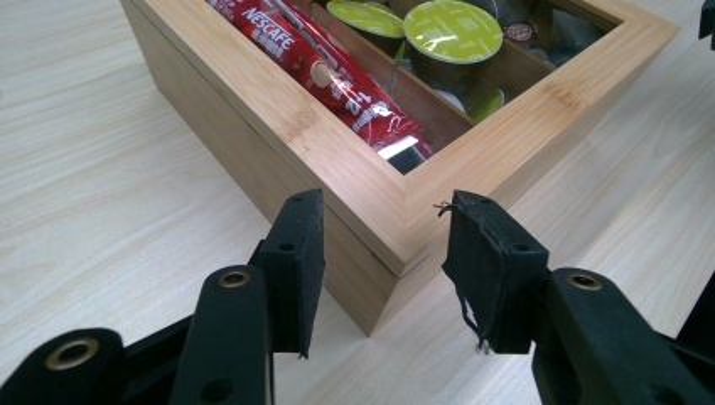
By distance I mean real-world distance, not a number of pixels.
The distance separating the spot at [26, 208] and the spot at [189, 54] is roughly 13.4 centimeters.
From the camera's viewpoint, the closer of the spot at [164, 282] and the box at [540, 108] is the box at [540, 108].
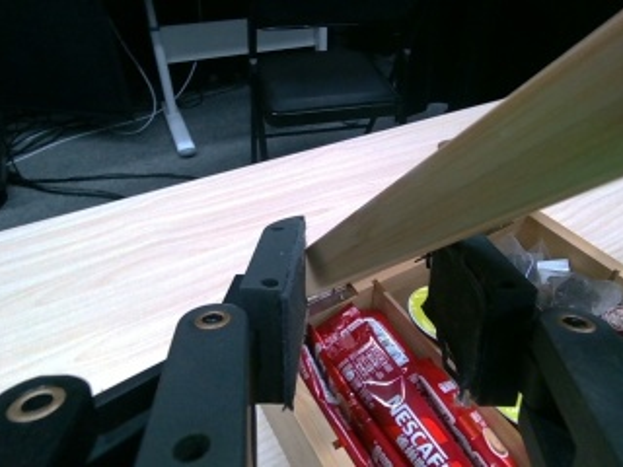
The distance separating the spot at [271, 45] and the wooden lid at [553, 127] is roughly 214.1 centimeters.
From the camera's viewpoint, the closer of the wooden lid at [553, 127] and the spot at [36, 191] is the wooden lid at [553, 127].
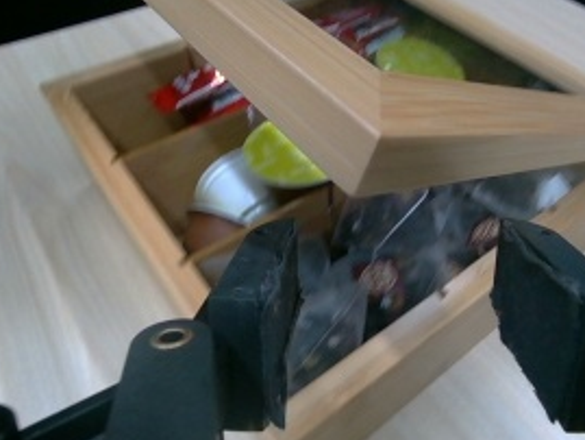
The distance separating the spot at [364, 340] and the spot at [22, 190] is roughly 25.3 centimeters.
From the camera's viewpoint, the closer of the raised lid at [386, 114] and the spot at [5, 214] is the raised lid at [386, 114].
